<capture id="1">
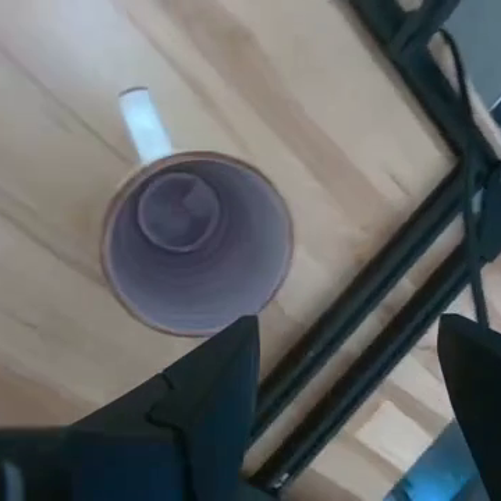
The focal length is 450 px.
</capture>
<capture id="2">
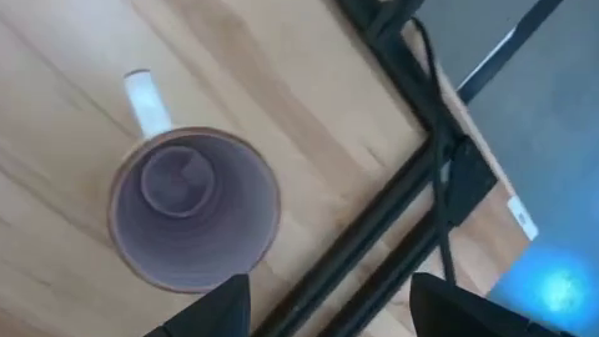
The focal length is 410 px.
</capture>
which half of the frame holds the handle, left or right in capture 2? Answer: Left.
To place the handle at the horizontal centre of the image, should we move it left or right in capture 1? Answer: Right.
